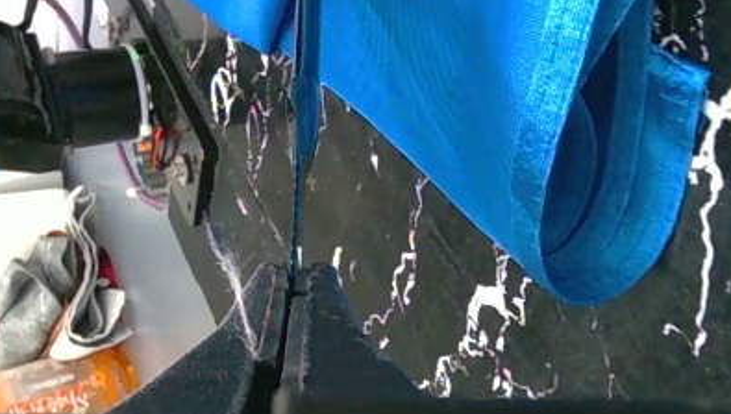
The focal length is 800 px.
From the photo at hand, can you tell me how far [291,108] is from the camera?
35.0cm

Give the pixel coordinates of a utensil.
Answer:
(298,178)

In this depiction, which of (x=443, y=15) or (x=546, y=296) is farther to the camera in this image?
(x=546, y=296)

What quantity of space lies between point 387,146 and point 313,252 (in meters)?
0.089

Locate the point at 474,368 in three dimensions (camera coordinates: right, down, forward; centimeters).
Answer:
(3.5, 5.3, 26.6)

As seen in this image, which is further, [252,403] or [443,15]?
[443,15]

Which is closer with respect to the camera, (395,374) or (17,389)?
(395,374)

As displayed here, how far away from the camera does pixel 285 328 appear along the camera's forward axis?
0.350 ft

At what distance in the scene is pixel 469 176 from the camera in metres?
0.195

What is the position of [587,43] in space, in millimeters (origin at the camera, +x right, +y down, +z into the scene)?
(41, -30, 148)

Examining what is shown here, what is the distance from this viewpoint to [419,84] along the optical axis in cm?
21.2

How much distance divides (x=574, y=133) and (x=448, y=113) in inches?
1.19

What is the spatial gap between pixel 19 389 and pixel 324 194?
1.725 ft

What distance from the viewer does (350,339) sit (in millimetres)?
103

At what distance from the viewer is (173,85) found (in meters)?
0.482

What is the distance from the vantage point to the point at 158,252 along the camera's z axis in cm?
60.7

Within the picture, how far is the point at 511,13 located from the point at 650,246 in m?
0.065

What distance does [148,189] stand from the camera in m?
0.591
